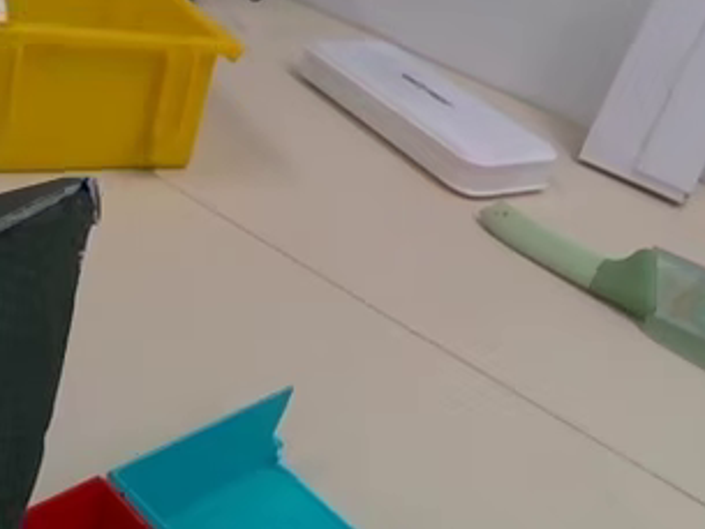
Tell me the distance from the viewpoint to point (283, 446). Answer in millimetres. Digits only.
373
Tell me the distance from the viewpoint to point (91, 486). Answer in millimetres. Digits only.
264
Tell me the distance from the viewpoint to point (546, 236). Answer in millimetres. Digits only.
584
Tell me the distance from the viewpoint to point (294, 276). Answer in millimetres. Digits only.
498
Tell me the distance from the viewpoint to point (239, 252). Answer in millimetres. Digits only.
503
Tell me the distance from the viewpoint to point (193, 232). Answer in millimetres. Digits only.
507
